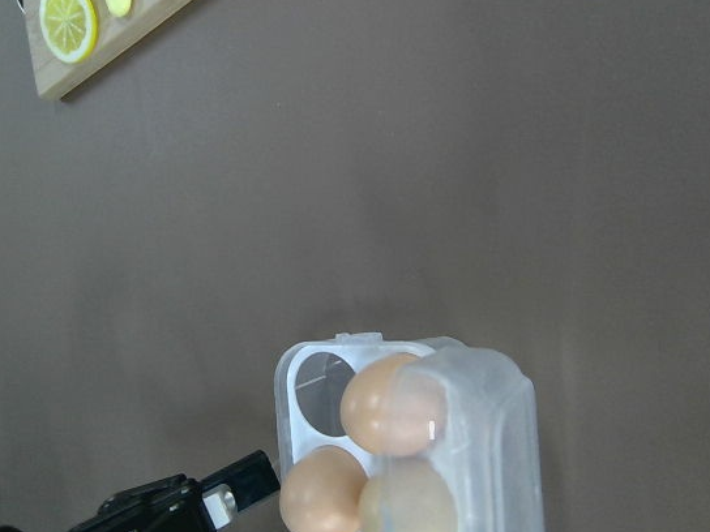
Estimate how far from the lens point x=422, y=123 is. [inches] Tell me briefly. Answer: About 11.8 inches from the camera.
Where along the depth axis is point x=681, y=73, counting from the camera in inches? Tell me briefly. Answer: Somewhere near 9.3 inches.
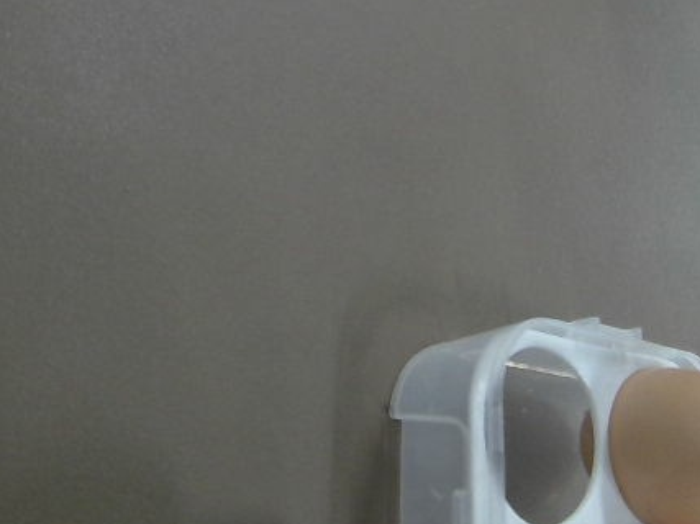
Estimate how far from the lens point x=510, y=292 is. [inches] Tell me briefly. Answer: About 9.4 inches from the camera.
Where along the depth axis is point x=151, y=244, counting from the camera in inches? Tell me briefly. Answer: Somewhere near 6.6 inches.
